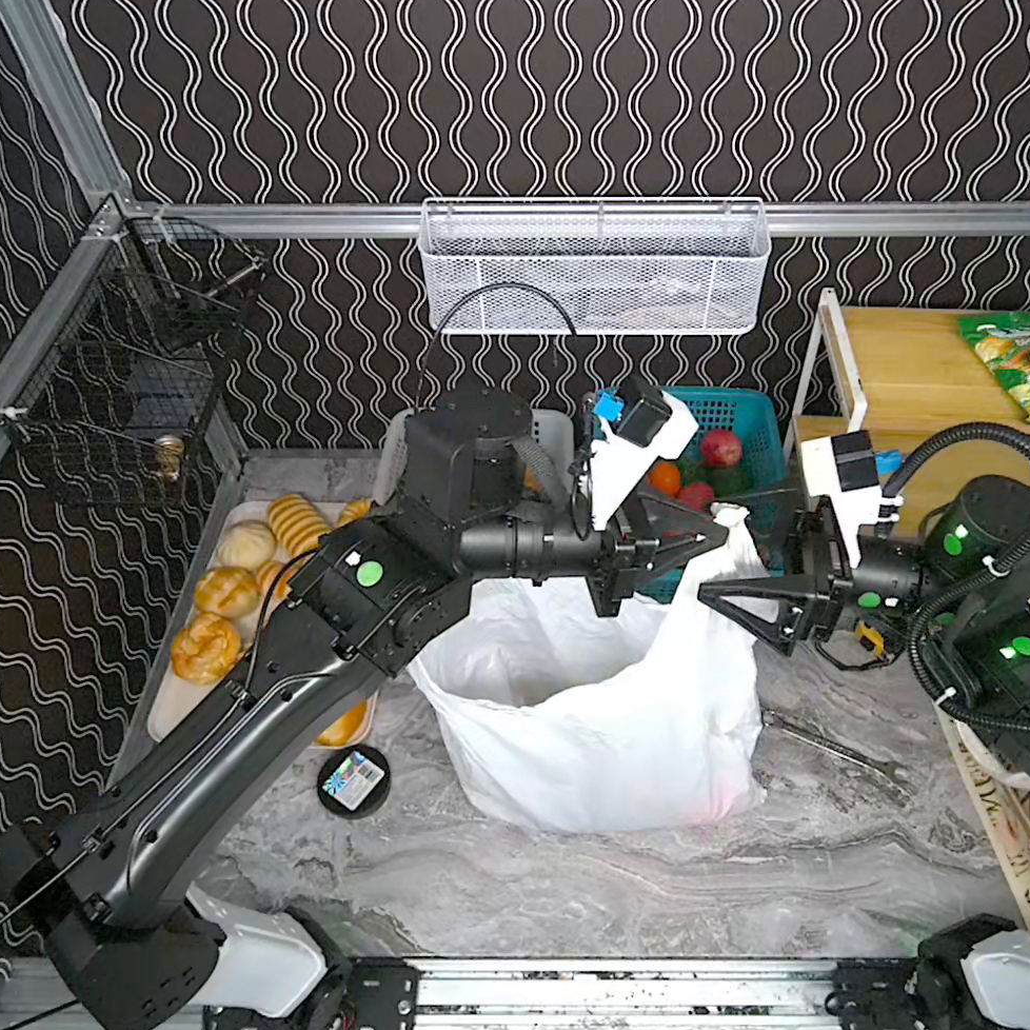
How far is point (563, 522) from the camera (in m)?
0.50
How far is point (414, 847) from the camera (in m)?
0.86
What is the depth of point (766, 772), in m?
0.91
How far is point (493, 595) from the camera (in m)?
0.80
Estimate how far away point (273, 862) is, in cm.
84.9
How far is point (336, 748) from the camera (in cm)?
91.6
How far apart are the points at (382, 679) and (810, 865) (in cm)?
60.3
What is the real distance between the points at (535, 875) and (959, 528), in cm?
57.3
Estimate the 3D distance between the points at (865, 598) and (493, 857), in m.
0.51
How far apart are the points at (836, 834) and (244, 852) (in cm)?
65.0
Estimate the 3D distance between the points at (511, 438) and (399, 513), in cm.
9.1
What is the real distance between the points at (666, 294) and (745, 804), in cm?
60.5
